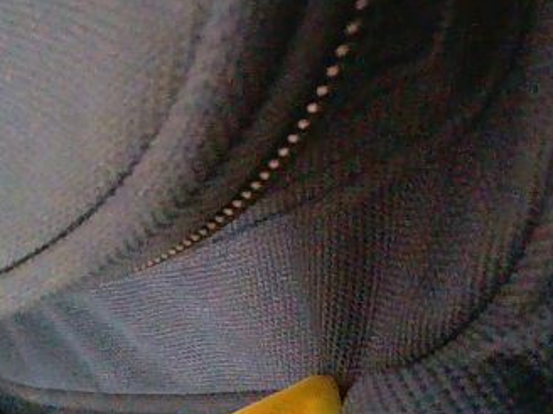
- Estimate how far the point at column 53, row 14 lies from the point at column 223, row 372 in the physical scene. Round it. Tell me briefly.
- They're about 6 centimeters apart.
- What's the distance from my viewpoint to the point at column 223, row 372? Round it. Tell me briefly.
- Its depth is about 10 centimeters.
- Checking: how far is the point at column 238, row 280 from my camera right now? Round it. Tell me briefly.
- Approximately 9 centimeters.
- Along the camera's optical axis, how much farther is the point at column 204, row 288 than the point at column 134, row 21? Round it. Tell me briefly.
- That's about 3 centimeters.
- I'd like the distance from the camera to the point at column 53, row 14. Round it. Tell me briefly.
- Looks like 8 centimeters.
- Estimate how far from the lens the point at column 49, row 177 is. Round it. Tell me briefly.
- It's about 9 centimeters away.
